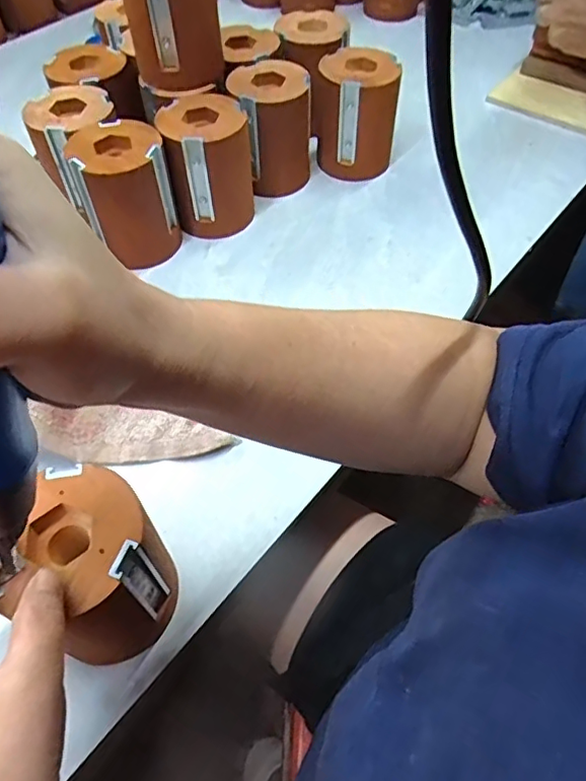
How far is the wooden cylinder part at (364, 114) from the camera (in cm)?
56.6
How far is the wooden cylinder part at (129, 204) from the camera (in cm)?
50.4
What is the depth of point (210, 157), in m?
0.492
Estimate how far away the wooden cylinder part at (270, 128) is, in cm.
55.7
